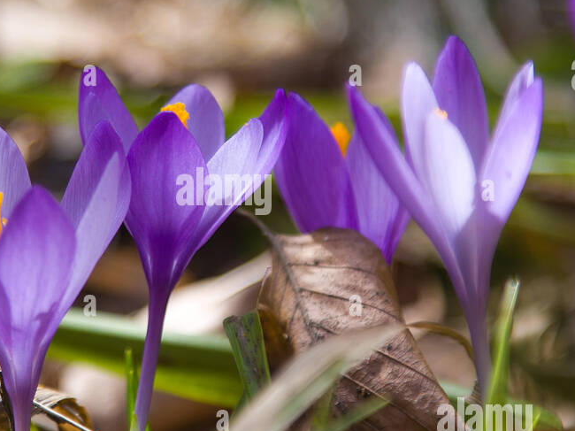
| the crocus petal seen at (29, 284) camera range | 24cm. |
| point-to-point distance the crocus stem seen at (149, 360)–the curled dry leaf seen at (391, 373) | 5cm. |
| depth of the spot at pixel (419, 138) | 27cm. |
| line length the spot at pixel (46, 275) to the light purple crocus seen at (11, 245) | 1cm. |
